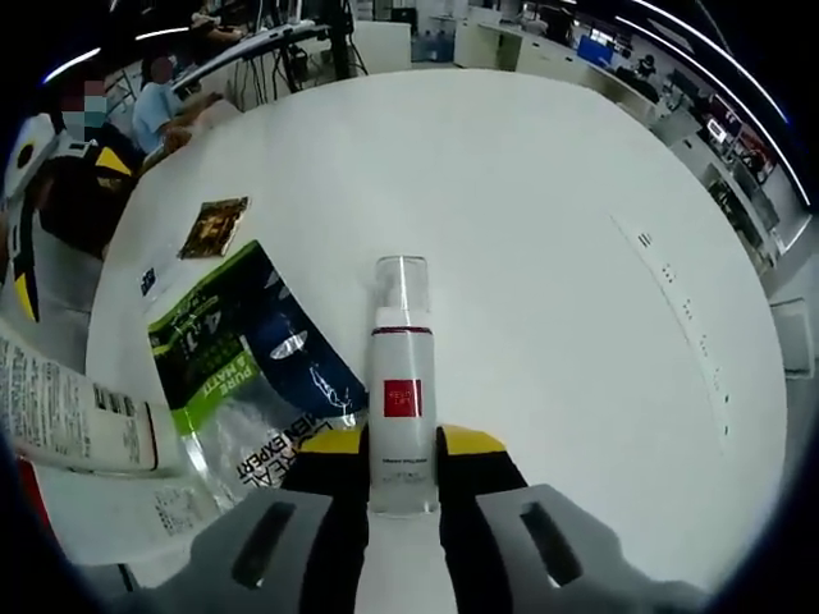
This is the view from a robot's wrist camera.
40 millimetres of clearance, enough for the small white bottle located at x=402, y=374? (Y/N) Answer: Y.
Depth of the small white bottle located at x=402, y=374 from the viewer in mm? Answer: 112
